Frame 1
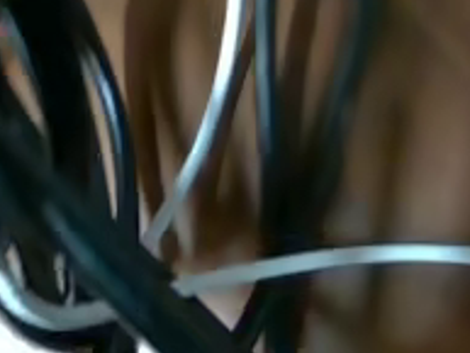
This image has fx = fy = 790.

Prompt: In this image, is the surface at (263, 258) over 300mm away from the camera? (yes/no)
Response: no

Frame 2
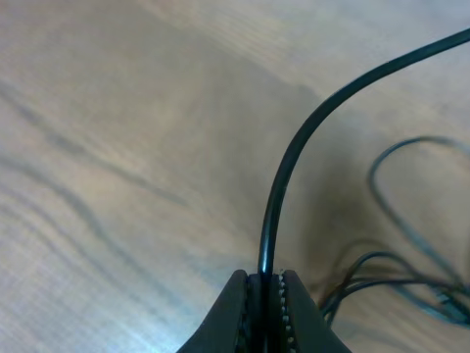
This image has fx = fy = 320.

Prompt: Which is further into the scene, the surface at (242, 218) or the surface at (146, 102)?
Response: the surface at (146, 102)

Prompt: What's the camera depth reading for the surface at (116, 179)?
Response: ~313mm

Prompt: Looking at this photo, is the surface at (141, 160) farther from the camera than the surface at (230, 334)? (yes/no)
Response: yes

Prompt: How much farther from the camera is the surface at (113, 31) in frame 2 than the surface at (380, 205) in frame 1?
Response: 237mm

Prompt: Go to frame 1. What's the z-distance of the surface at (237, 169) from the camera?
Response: ~163mm

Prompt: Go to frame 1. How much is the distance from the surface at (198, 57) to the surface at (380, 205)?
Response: ~46mm

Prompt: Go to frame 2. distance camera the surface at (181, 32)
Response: ~393mm

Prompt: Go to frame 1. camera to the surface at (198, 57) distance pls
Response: ~166mm

